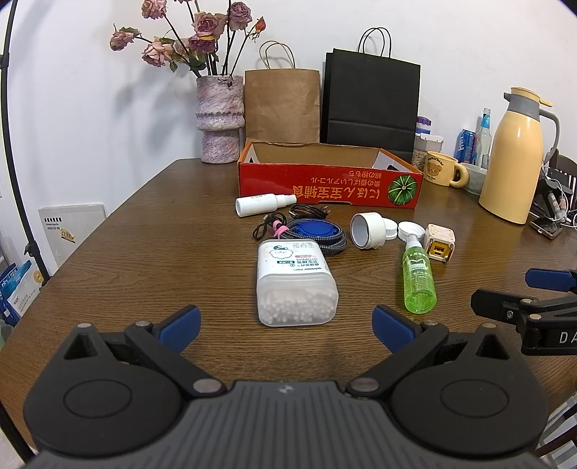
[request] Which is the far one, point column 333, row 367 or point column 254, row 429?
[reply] Point column 333, row 367
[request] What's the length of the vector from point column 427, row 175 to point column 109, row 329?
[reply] About 77.8 cm
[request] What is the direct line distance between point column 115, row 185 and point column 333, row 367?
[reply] About 95.1 cm
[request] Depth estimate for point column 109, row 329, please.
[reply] About 19.7 cm
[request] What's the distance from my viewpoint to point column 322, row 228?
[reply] About 34.6 cm
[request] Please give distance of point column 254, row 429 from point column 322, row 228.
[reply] About 31.1 cm
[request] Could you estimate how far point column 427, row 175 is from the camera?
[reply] About 67.1 cm
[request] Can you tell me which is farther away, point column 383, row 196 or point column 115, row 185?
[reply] Point column 115, row 185
